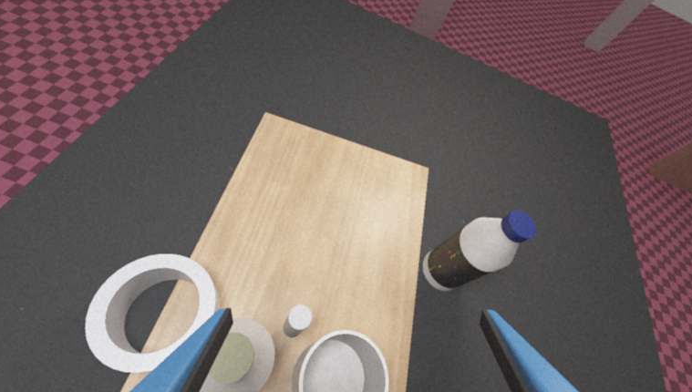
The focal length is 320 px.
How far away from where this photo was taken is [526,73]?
6.754 feet

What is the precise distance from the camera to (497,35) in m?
2.206

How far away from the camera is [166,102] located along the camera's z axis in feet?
1.555

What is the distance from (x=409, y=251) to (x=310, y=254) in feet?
0.461

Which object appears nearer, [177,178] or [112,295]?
[112,295]

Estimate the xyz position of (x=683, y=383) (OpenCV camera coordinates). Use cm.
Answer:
(137.0, 75.9, 124.3)

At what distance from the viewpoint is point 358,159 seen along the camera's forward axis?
0.504m

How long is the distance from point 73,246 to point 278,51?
16.63 inches

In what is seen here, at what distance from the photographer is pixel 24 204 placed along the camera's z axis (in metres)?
0.371

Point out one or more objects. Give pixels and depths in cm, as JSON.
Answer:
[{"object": "cylinder", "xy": [297, 321], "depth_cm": 30.0}, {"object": "bottle", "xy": [239, 363], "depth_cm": 21.8}, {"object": "mug", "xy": [340, 373], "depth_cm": 35.6}]

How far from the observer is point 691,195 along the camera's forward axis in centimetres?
185.4

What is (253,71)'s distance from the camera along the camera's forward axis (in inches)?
21.33

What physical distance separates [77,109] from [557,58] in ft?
9.342

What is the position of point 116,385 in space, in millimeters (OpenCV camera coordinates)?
(-215, 178, 316)

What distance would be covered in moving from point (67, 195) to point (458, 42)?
2210mm

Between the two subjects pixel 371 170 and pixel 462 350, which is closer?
pixel 462 350

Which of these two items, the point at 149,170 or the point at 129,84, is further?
the point at 129,84

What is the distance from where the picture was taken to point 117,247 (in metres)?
0.371
